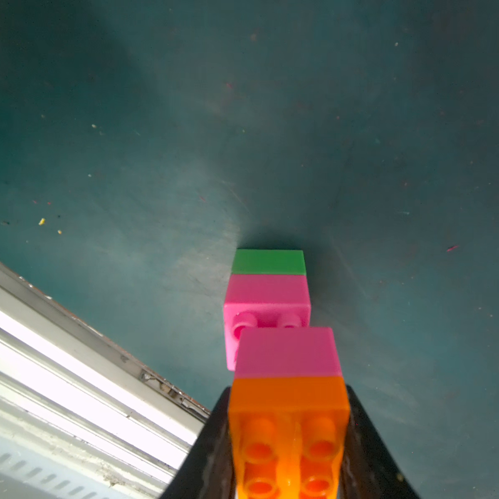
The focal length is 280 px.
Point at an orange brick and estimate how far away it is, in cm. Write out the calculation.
Location: (289, 414)
Edges: (231, 437), (343, 437)
Size in pixels = 343 - 231 = 112 px
Real size ≈ 2.8 cm
Distance from the camera = focal length · real size / size in pixels = 280 · 2.8 / 112 = 7.0 cm
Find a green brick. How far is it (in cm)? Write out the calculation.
Location: (283, 262)
Edges: (233, 261), (304, 262)
Size in pixels = √((304 - 233)² + (262 - 261)²) = 71 px
Real size ≈ 3.1 cm
Distance from the camera = focal length · real size / size in pixels = 280 · 3.1 / 71 = 12.2 cm
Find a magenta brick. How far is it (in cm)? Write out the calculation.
Location: (264, 300)
Edges: (224, 322), (309, 322)
Size in pixels = 309 - 224 = 85 px
Real size ≈ 3.2 cm
Distance from the camera = focal length · real size / size in pixels = 280 · 3.2 / 85 = 10.5 cm
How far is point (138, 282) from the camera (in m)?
0.141
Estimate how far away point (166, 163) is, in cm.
11.9
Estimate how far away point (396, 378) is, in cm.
17.7
